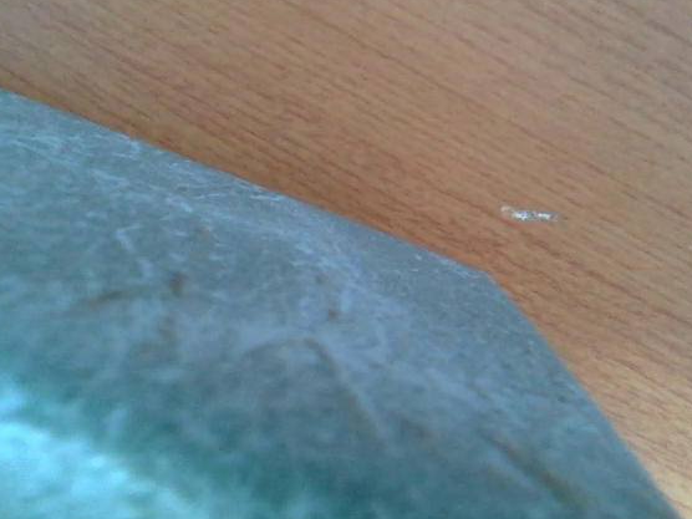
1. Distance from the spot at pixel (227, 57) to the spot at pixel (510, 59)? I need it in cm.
5.6
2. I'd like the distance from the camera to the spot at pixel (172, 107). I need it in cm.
10.0
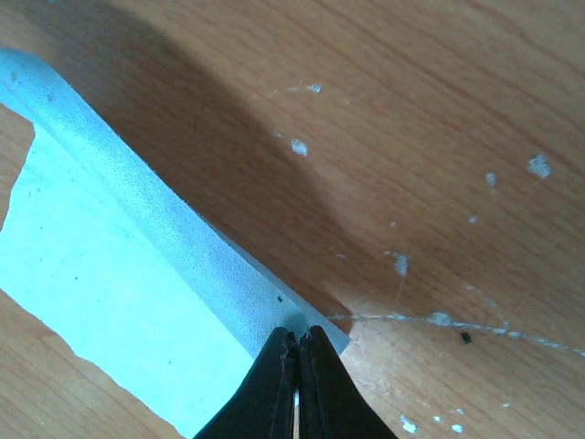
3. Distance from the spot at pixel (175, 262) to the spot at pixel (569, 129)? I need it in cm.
11.4
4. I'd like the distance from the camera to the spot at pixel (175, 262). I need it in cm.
10.6
